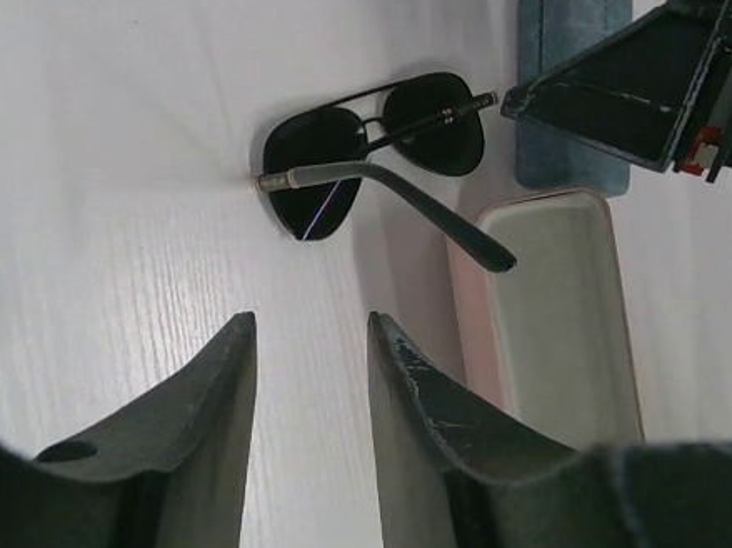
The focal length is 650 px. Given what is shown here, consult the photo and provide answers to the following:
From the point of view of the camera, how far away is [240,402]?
127mm

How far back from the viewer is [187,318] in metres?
0.25

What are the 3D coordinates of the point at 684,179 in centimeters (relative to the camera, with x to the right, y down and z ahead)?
(24.1, -7.2, 50.7)

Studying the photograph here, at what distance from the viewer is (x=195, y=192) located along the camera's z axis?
255mm

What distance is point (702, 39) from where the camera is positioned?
0.26 m

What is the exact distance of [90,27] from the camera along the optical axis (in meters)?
0.23

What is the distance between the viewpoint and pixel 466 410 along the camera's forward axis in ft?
0.30

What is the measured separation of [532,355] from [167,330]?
217mm

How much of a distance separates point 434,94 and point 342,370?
147 millimetres

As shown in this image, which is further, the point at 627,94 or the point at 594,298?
the point at 594,298

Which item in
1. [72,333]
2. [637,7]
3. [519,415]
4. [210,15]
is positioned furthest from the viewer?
[637,7]

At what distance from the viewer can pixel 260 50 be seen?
273mm

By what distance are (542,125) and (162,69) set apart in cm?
17.0

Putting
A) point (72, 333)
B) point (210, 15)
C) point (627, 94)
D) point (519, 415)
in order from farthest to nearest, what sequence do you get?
1. point (519, 415)
2. point (627, 94)
3. point (210, 15)
4. point (72, 333)

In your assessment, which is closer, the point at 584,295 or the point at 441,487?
the point at 441,487

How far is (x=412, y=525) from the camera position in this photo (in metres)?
0.09

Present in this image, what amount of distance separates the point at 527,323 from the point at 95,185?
9.70 inches

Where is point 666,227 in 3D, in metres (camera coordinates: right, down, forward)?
(0.218, -0.034, 0.488)

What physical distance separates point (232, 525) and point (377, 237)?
0.21 meters

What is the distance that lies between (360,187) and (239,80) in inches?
3.03

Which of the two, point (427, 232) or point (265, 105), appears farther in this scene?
point (427, 232)

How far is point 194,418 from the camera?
0.285ft

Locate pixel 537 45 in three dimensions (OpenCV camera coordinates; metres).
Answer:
(0.096, -0.129, 0.370)
